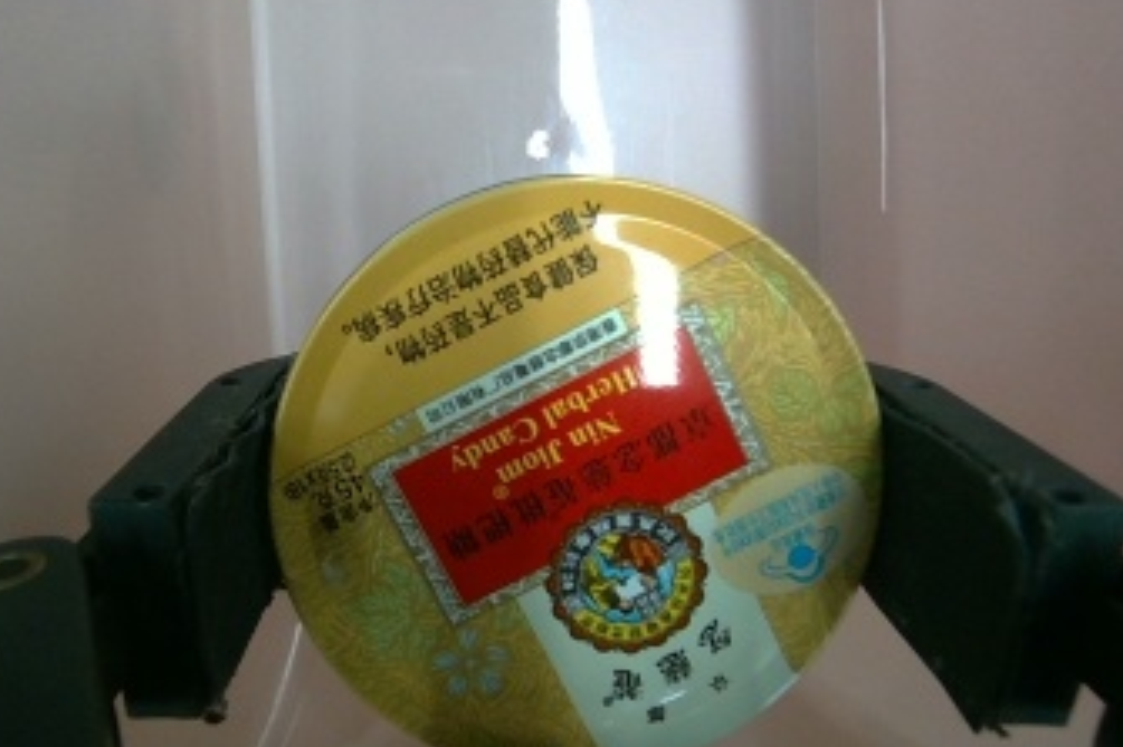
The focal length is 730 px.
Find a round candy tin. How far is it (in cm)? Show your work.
Location: (574, 497)
Edge pixels: (273, 465), (876, 465)
Size in the image = 876 - 273 = 603 px
Physical size: about 6.6 cm
Distance from the camera = focal length * physical size / size in the image = 730 * 6.6 / 603 = 8.0 cm
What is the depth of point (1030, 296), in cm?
20.1
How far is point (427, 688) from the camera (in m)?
0.080
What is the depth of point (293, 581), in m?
0.079
